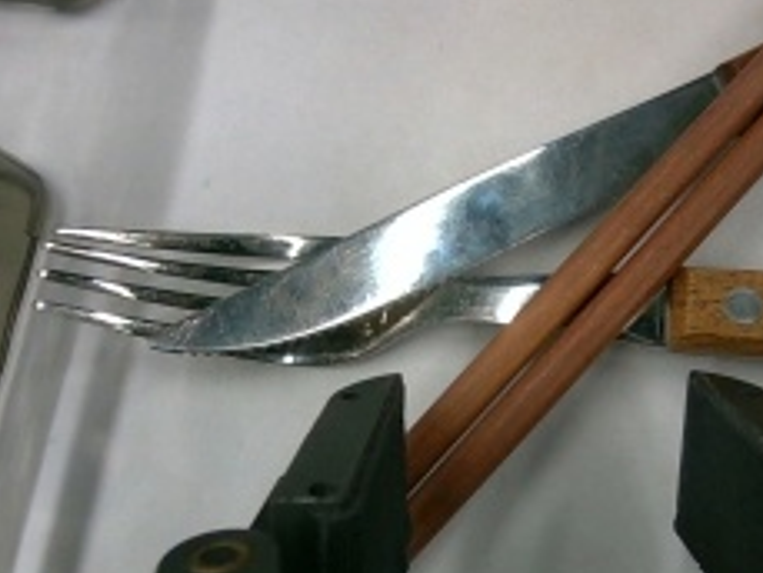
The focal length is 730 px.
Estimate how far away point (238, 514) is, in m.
0.129
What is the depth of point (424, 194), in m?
0.134
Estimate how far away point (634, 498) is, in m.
0.120
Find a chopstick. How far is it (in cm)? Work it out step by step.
Location: (498, 401)
Endpoints: (615, 215), (674, 269)
Size in pixels = sqrt((674 - 615)^2 + (269 - 215)^2) = 80 px
Physical size ≈ 1.2 cm
Depth = focal length * physical size / size in pixels = 730 * 1.2 / 80 = 10.9 cm
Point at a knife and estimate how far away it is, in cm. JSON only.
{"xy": [554, 184], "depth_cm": 12.3}
